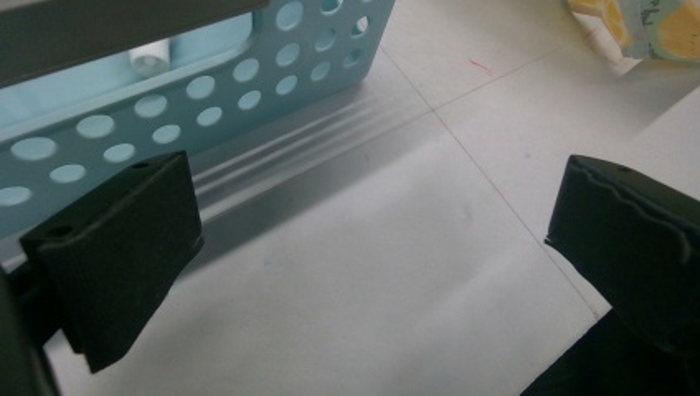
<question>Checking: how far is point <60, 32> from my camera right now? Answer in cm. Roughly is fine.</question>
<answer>I'd say 6 cm.</answer>
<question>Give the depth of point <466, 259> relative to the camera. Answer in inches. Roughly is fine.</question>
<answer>Looks like 5 in.</answer>
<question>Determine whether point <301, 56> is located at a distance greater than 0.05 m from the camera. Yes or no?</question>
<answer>yes</answer>
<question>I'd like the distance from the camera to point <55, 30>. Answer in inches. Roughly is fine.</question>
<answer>Roughly 2 in from the viewpoint.</answer>
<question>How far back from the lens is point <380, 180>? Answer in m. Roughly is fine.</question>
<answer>Roughly 0.15 m from the viewpoint.</answer>
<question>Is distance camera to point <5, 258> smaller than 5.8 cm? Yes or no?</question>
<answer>no</answer>
